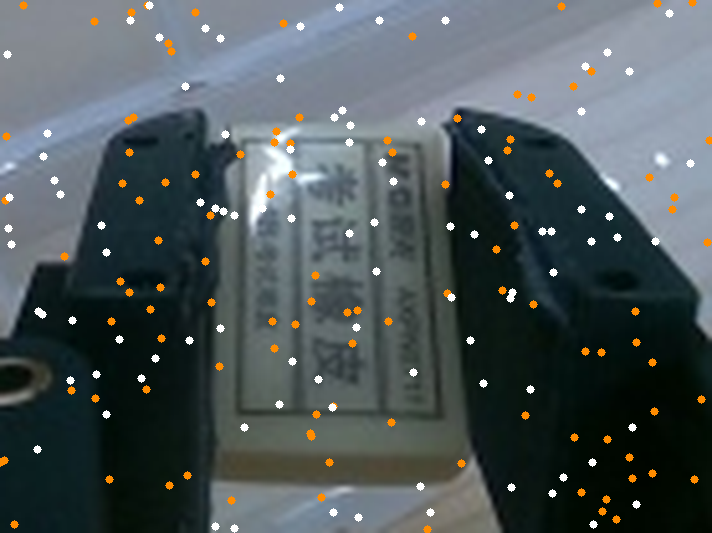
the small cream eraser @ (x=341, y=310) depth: 9.5 centimeters
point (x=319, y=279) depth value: 9.6 centimeters
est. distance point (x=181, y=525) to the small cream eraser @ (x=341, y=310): 2.3 centimeters
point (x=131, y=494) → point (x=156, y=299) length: 1.5 centimeters
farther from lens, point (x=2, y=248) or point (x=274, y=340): point (x=2, y=248)
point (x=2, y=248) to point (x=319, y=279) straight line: 10.0 centimeters
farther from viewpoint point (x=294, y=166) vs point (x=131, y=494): point (x=294, y=166)
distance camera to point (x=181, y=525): 8.1 centimeters
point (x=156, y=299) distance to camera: 7.5 centimeters
